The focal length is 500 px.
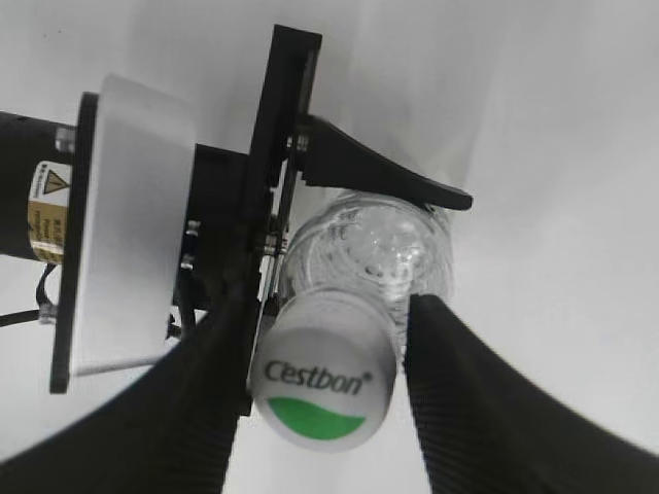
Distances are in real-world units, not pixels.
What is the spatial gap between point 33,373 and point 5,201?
0.766 feet

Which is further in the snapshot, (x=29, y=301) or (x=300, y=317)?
(x=29, y=301)

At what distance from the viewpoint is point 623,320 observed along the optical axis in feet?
0.843

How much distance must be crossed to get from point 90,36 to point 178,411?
10.74 inches

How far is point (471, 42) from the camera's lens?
0.240 metres

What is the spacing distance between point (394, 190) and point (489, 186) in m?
0.087

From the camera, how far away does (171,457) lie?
6.8cm

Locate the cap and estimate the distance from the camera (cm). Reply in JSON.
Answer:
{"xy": [322, 386], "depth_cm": 10.7}

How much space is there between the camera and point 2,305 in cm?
34.9

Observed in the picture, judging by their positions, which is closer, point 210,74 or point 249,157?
point 249,157

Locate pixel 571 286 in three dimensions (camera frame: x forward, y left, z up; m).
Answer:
(0.259, -0.122, -0.030)

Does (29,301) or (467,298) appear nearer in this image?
(467,298)

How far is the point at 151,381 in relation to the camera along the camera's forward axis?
0.082m

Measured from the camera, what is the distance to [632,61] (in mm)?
227

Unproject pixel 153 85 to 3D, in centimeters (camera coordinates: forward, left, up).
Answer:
(28.3, 9.9, 7.9)

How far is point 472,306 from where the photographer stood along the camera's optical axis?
0.897 ft

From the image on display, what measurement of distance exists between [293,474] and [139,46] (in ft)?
0.909

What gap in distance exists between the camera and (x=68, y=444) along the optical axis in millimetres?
66
